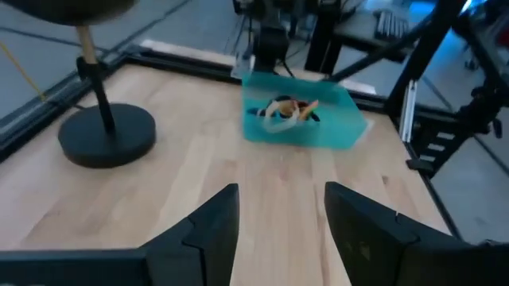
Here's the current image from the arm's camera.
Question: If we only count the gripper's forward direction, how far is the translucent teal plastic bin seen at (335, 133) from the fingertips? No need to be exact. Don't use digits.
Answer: Sixteen inches

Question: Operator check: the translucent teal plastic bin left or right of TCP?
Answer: Right

